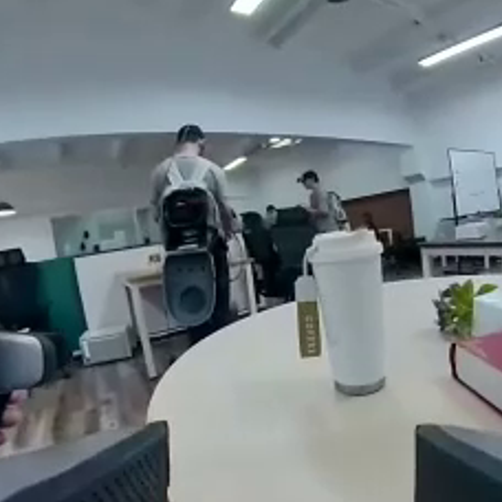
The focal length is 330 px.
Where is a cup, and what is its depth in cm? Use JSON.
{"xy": [351, 311], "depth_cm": 37.4}
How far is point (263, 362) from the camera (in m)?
0.55
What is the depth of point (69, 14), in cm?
266.4
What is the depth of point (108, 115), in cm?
294.0
